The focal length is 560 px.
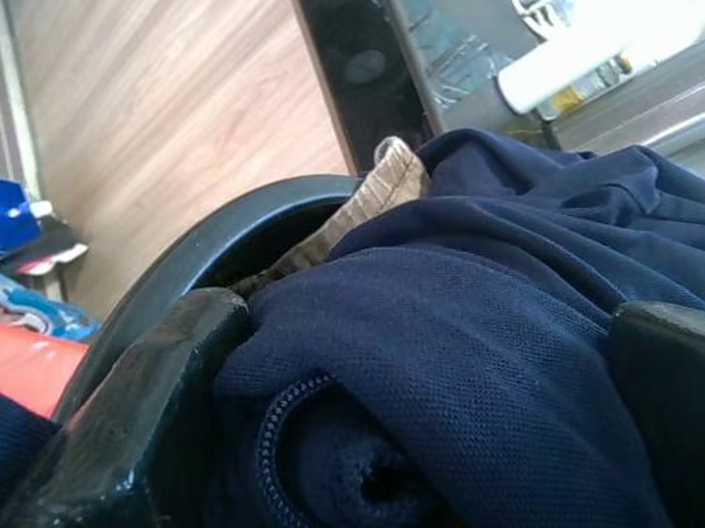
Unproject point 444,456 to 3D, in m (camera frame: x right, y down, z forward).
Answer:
(0.011, 0.023, 0.065)

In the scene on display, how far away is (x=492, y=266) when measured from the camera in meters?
0.117

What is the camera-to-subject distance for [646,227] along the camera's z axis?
0.545 ft

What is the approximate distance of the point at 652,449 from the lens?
8.1 cm

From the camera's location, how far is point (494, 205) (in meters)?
0.131

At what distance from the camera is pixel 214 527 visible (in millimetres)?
79

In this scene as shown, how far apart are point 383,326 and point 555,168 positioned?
14.1cm

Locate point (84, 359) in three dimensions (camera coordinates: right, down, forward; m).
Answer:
(-0.054, 0.019, 0.114)

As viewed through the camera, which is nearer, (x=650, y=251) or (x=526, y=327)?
(x=526, y=327)

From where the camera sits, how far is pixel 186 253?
0.134 m

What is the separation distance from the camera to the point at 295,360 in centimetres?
7.5

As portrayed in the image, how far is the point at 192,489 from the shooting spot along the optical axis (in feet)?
0.240

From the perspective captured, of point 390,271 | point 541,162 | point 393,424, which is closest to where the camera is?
point 393,424

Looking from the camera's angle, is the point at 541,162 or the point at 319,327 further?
the point at 541,162

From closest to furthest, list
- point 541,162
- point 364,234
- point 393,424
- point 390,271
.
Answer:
1. point 393,424
2. point 390,271
3. point 364,234
4. point 541,162

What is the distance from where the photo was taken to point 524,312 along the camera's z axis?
0.293ft

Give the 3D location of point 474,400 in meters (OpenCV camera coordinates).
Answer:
(0.015, 0.017, 0.069)

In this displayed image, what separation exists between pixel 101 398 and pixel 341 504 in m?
0.032

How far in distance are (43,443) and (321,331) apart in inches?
1.42

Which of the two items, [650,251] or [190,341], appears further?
[650,251]

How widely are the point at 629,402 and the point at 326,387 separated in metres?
0.050

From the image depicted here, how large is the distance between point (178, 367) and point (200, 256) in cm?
7.1
